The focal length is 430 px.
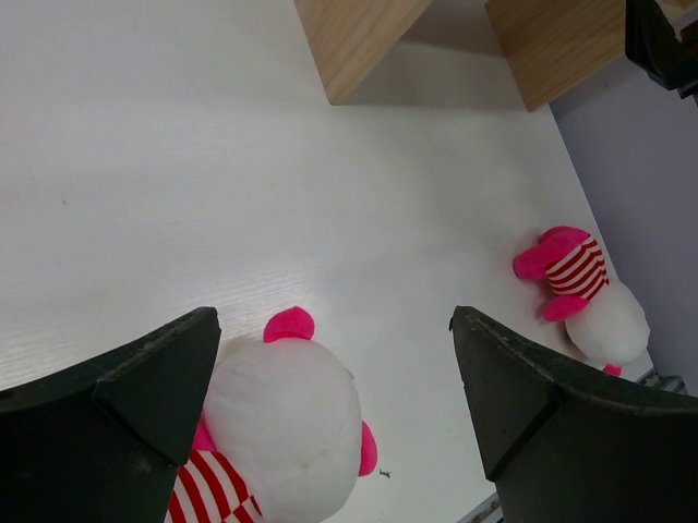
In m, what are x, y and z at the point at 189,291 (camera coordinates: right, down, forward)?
(-0.122, 0.018, 0.318)

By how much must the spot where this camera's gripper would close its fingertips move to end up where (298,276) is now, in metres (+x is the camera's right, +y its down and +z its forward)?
(-0.041, -0.009, 0.222)

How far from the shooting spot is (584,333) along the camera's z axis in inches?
19.97

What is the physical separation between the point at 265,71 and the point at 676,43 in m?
0.346

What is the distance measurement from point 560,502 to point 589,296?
49.7cm

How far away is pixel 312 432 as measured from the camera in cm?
25.5

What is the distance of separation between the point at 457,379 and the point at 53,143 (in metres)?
0.401

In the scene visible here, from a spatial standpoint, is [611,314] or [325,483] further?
[611,314]

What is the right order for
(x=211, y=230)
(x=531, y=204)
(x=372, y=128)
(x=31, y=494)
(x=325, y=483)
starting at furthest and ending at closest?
(x=531, y=204)
(x=372, y=128)
(x=211, y=230)
(x=325, y=483)
(x=31, y=494)

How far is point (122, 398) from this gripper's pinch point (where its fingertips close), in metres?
0.075

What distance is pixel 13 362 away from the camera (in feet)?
0.823

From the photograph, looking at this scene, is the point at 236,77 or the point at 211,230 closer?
the point at 211,230

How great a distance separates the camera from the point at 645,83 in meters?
0.648

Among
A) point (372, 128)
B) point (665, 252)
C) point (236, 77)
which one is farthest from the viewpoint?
point (665, 252)

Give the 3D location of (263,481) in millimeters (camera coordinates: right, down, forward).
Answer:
(-51, 122, 242)

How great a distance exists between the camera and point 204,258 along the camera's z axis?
331 mm

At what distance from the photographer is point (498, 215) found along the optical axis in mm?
554

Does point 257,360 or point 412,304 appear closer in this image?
point 257,360

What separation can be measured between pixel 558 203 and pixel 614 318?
0.217 m

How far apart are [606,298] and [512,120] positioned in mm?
298

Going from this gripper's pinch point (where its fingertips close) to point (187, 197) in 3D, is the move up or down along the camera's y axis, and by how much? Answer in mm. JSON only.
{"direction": "up", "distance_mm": 72}

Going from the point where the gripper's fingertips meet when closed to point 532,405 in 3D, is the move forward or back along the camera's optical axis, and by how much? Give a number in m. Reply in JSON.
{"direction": "back", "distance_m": 0.063}

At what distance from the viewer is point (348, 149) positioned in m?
0.445

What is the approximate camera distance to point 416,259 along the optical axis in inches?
17.81

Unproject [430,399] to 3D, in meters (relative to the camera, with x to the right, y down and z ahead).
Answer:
(0.075, 0.127, 0.410)

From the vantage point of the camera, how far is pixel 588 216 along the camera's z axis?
0.685 m

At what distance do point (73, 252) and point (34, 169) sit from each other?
0.204ft
